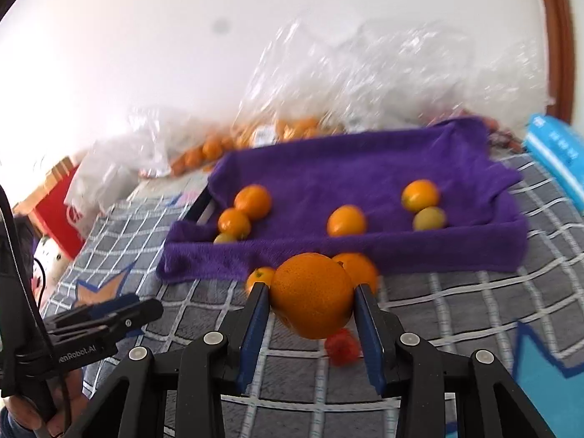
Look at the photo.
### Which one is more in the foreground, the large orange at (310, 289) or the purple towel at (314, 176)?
The large orange, by the look of it.

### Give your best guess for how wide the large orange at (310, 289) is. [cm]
My estimate is 3.5 centimetres.

